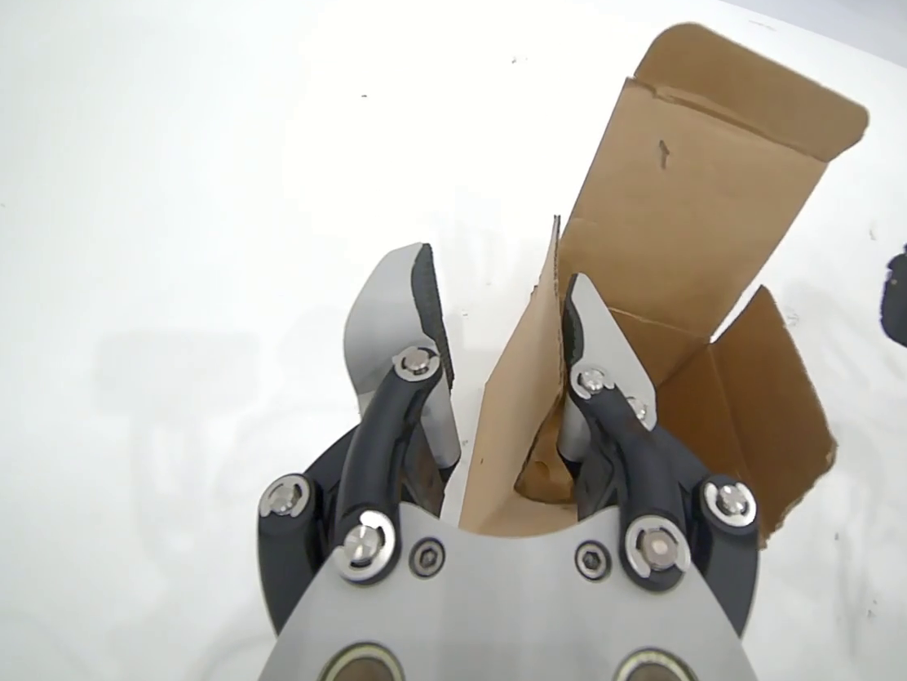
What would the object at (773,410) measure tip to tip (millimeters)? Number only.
66
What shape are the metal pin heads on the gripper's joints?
Round
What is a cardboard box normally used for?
Packing, storing or shipping things
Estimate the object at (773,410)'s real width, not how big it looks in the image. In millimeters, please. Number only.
29
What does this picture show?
A two-fingered robot gripper is positioned around one side of an open brown cardboard box on a white surface.
